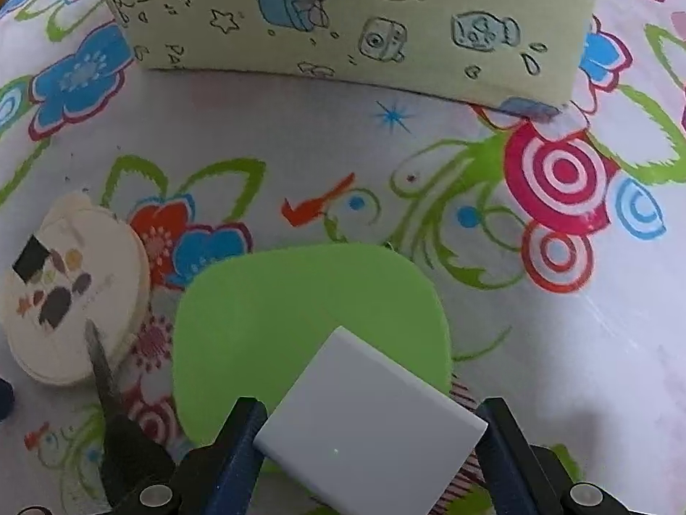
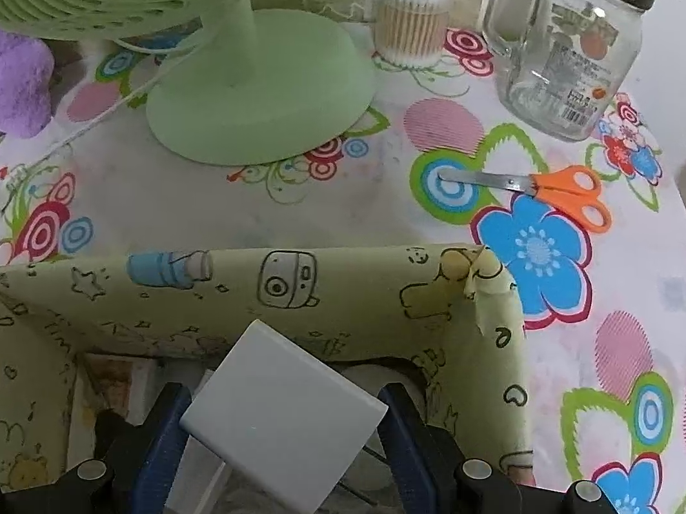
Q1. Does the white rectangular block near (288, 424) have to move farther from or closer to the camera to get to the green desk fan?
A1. farther

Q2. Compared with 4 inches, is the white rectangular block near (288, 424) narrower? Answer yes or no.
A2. Yes

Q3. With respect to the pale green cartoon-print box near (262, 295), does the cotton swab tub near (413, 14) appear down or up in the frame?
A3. up

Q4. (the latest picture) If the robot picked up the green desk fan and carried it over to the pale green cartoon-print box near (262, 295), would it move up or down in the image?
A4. down

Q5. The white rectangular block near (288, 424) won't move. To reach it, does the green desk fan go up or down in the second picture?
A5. down

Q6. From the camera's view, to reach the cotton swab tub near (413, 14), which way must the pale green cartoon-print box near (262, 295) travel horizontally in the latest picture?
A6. right

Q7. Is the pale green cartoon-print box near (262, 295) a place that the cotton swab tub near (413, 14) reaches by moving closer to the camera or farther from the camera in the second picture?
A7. closer

